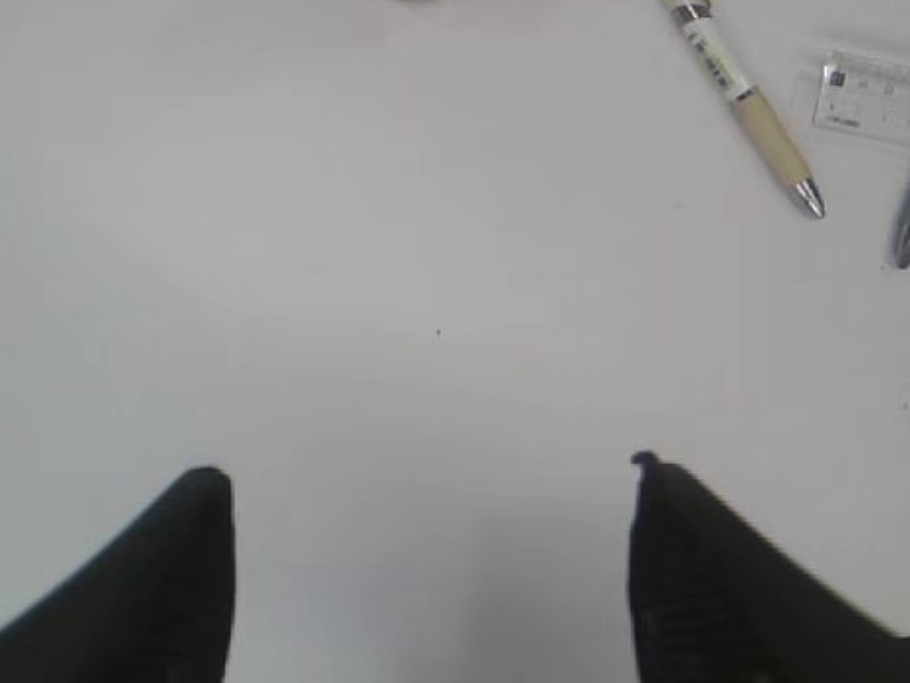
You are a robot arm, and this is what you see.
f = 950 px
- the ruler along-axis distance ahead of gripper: 269 mm
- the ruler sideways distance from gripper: right 169 mm
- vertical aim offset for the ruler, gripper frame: up 6 mm
